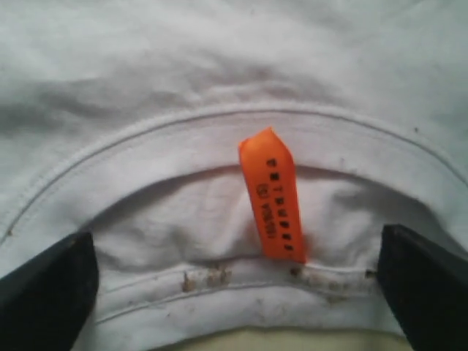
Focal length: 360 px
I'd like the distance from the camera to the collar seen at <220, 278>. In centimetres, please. About 12.4 centimetres
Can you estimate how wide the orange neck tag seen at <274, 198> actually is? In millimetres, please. About 14 millimetres
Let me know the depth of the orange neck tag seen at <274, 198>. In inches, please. About 4.1 inches
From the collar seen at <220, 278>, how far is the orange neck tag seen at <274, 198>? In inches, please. About 1.6 inches
